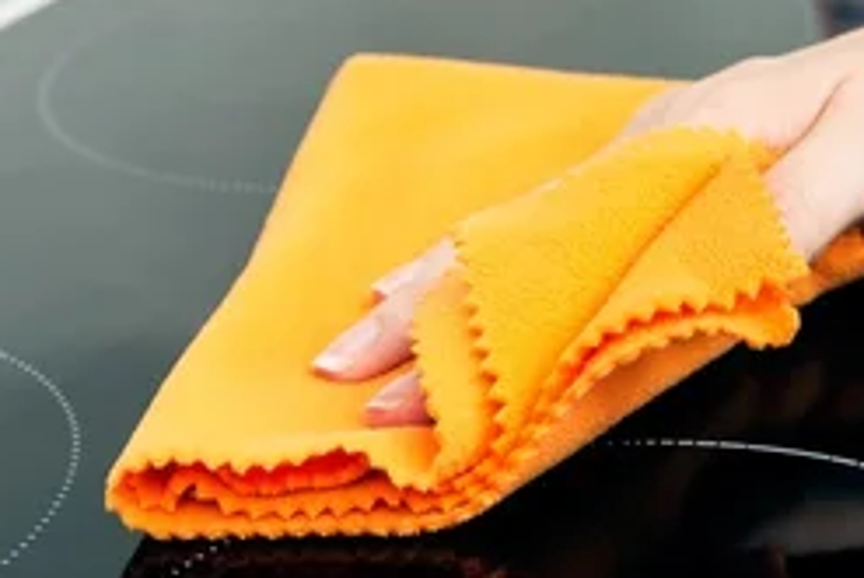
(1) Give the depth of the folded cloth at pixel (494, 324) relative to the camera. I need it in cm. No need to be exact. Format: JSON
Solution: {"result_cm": 89}
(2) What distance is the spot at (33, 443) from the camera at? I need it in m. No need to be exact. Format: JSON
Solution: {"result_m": 0.95}
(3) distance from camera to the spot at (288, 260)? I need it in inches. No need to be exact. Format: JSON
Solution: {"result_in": 39}
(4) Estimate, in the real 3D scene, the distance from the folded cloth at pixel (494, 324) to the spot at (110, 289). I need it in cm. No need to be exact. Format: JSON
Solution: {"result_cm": 17}
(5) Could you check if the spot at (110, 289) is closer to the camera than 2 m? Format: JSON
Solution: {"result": true}
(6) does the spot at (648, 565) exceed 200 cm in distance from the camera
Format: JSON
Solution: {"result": false}
